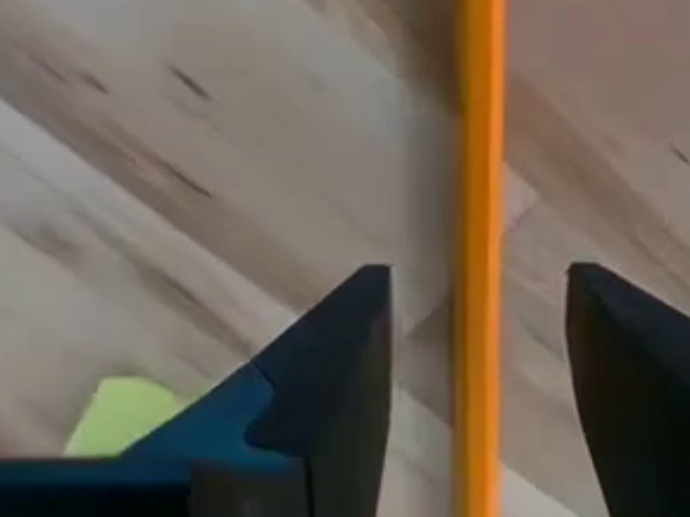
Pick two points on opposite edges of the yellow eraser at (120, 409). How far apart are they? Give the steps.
Real span ≈ 2.1 cm
Opposite edges: (64, 448), (159, 384)
Span in the image = √((159 - 64)² + (448 - 384)²) = 115 px
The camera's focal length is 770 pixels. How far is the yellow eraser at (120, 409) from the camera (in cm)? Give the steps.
Distance from the camera = focal length × real span / span in the image = 770 × 2.1 / 115 = 14.1 cm
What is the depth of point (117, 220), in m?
0.128
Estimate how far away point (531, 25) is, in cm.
11.9
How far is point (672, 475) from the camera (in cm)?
7.3
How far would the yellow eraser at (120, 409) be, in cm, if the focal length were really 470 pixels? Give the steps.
Distance from the camera = focal length × real span / span in the image = 470 × 2.1 / 115 = 8.6 cm
